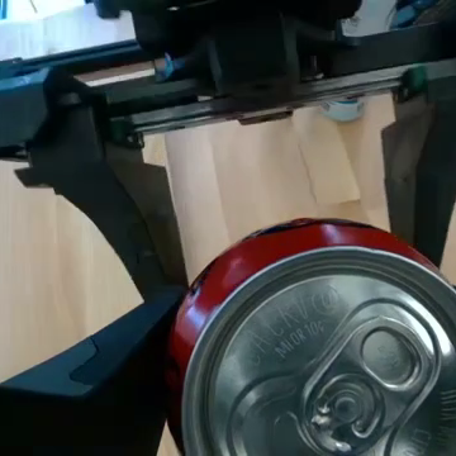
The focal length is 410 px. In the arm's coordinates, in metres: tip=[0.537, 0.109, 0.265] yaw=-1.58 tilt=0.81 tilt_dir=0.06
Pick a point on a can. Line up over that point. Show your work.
Can: pixel (333, 354)
Where the gripper would land: (297, 303)
Offset right in the image ≈ 0.005 m
Offset up in the image ≈ -0.020 m
Image right, in the arm's axes = (cos(yaw), sin(yaw)) = (cos(-1.58), sin(-1.58)) = (-0.009, -1.000)
Image up, in the arm's axes = (-sin(yaw), cos(yaw)) = (1.000, -0.009)
Move = offset right × image right + offset up × image up = 0.005 × (-0.009, -1.000) + (-0.020) × (1.000, -0.009) = (-0.020, -0.005) m
Target = tip + move = (0.537, 0.109) + (-0.020, -0.005) = (0.517, 0.104) m
Length of the move = √((-0.020)² + (-0.005)²) = 0.021 m
Lined up to begin with (within 0.02 m)? 0.021 ≥ 0.02, so no
